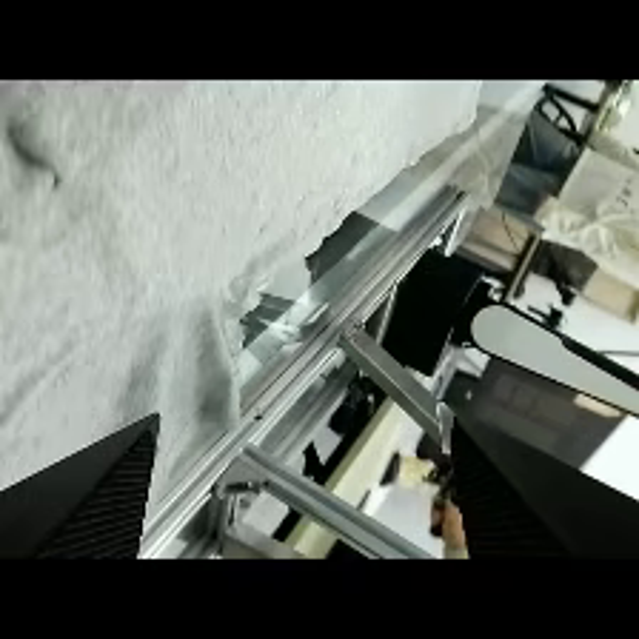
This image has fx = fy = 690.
(1) Camera distance of point (149, 523) (meters)? Roughly is fine.
Solution: 0.5 m.
(2) Which is farther from the spot the photo was taken from, point (569, 178) or point (526, 272)?
Solution: Point (526, 272).
(3) Let me know the depth of point (609, 104). Answer in meters. Roughly is fine.
Solution: 2.5 m.
(4) Identify whichever of point (338, 380) and point (577, 144) lies farther from the camera.
Solution: Point (577, 144).
